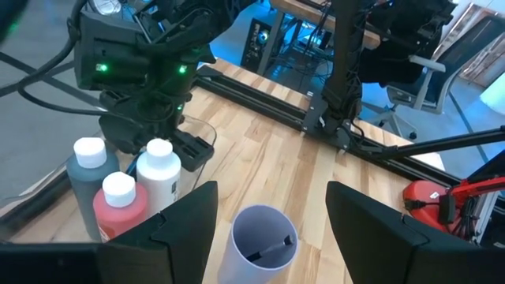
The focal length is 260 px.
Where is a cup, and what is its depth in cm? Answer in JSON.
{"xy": [262, 226], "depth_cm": 32.0}
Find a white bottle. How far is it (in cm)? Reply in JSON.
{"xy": [158, 162], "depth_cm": 27.8}
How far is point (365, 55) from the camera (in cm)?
169.8
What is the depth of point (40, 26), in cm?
215.2
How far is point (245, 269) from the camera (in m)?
0.262
